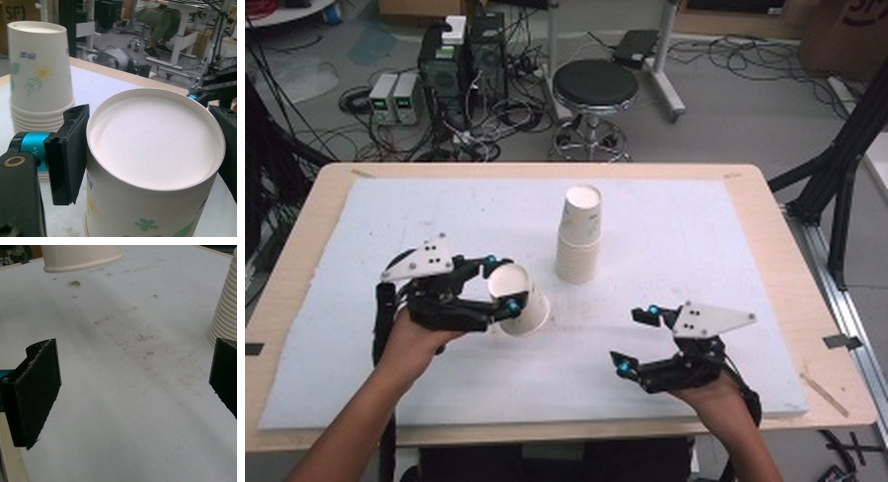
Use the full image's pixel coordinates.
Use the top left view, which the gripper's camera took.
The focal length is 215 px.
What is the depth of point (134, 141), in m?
0.092
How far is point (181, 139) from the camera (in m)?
0.094
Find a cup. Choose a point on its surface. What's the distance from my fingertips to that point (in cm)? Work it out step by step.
Where the fingertips would meet: at (147, 132), depth ≈ 11.4 cm
Cup: at (155, 148), depth ≈ 9.0 cm
Ahead = object depth - fingertip depth = 9.0 - 11.4 = -2.4 cm
Right of the fingertips ≈ 0.1 cm
Down from the fingertips ≈ 0.5 cm
Total distance = √(ahead² + right² + down²) = √((-2.4)² + 0.1² + 0.5²) = 2.5 cm
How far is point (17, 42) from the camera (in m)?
0.195
